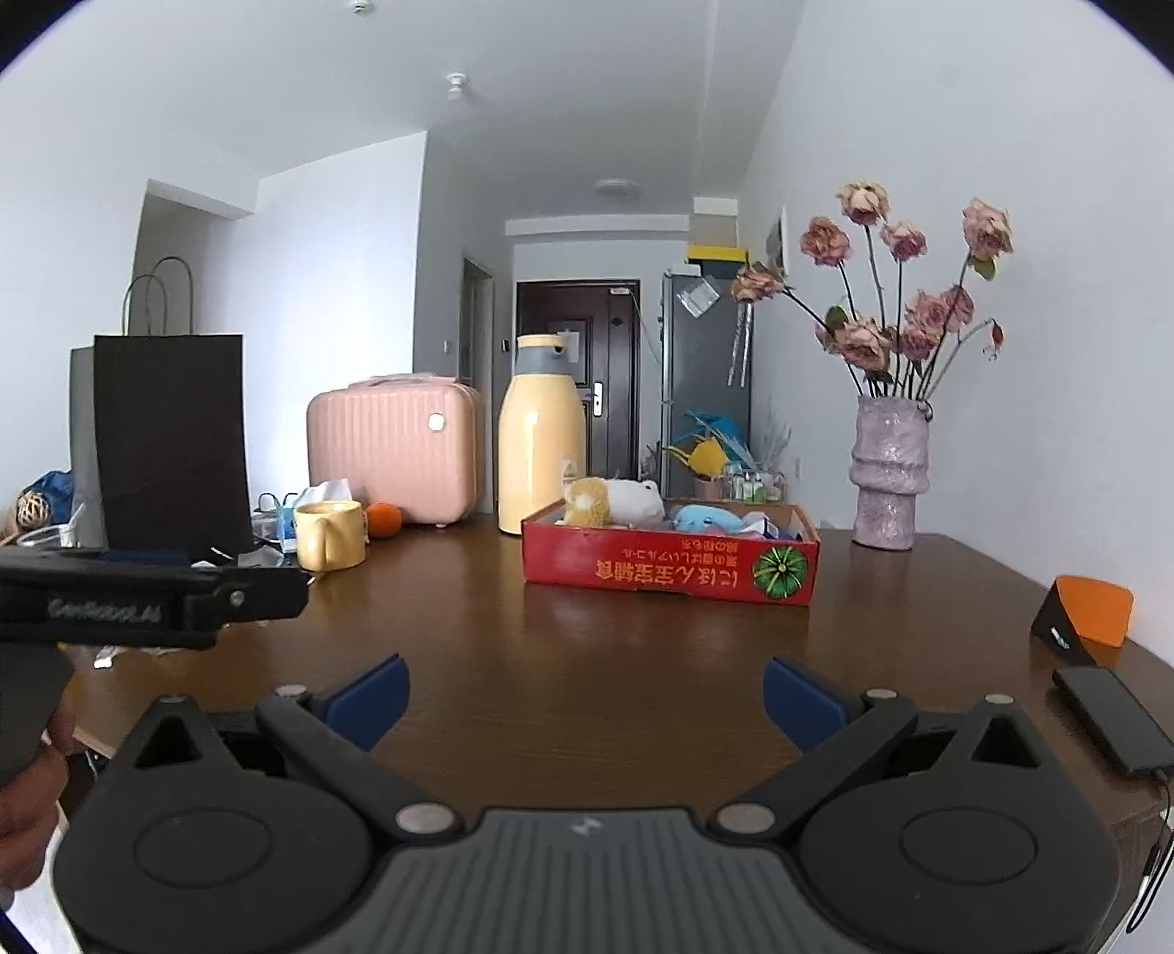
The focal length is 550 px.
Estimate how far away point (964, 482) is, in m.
0.845
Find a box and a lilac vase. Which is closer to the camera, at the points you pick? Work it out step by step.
Box: at (605, 558), depth ≈ 59.8 cm
Lilac vase: at (890, 455), depth ≈ 75.0 cm
Comparison: 59.8 < 75.0
Closer to the camera: box
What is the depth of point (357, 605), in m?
0.541
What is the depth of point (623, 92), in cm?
225.8
